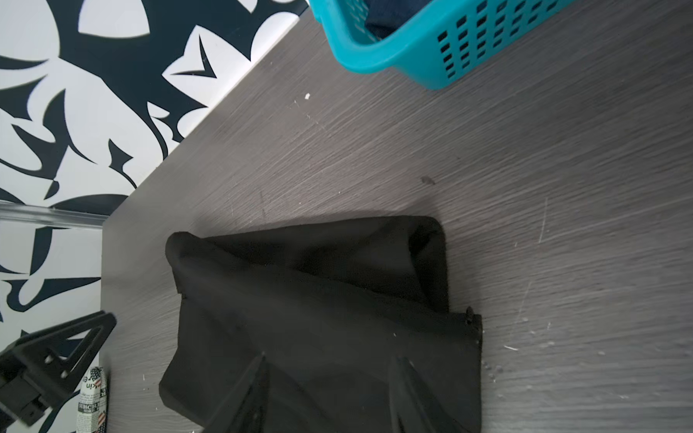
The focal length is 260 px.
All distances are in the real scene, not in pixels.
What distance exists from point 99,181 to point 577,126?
82.2cm

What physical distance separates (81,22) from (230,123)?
19.9 centimetres

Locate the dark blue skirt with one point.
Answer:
[380,11]

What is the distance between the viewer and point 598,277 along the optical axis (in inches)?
6.40

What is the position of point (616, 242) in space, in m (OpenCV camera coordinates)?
(0.156, 0.014, 0.161)

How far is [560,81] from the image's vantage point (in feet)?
0.608

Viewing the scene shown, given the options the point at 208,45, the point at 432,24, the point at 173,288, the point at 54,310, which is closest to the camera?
the point at 432,24

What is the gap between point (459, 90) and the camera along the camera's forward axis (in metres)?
0.219

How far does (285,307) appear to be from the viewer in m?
0.239

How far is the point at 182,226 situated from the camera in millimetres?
433

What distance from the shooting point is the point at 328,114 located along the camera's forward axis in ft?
0.956

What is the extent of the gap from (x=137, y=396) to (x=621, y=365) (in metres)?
0.649

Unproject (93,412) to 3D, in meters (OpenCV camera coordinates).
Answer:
(-0.507, 0.368, 0.480)

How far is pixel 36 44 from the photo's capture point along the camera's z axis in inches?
12.45

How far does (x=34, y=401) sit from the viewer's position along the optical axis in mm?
232

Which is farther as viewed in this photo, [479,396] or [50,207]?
[50,207]

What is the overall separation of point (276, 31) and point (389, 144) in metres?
0.276

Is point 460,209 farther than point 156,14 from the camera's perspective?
No
